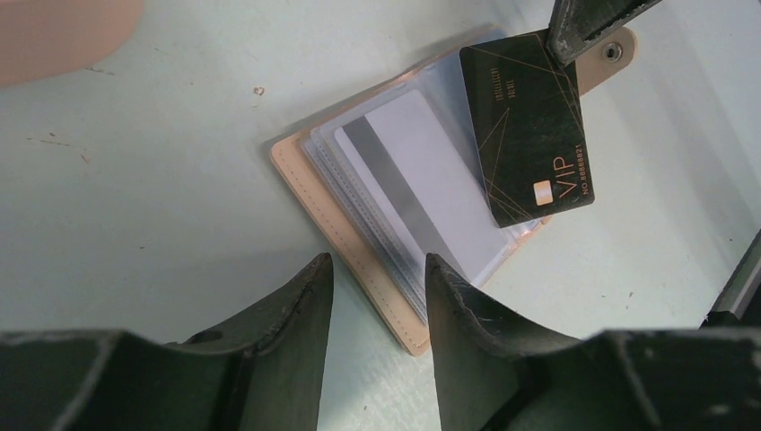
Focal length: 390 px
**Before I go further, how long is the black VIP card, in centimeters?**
about 8.5 cm

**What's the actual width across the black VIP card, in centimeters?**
about 5.1 cm

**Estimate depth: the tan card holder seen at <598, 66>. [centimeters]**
about 20.7 cm

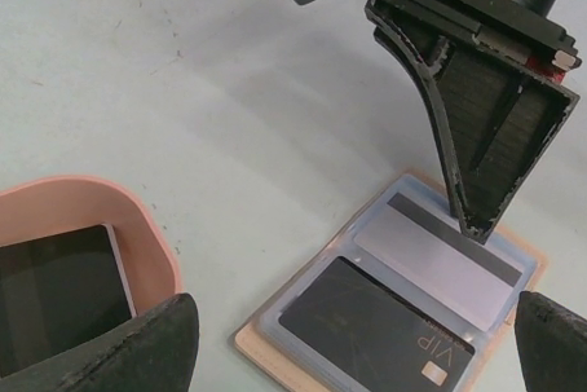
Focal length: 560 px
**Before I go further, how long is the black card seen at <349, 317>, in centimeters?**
about 8.5 cm

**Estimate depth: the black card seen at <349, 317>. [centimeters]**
about 27.1 cm

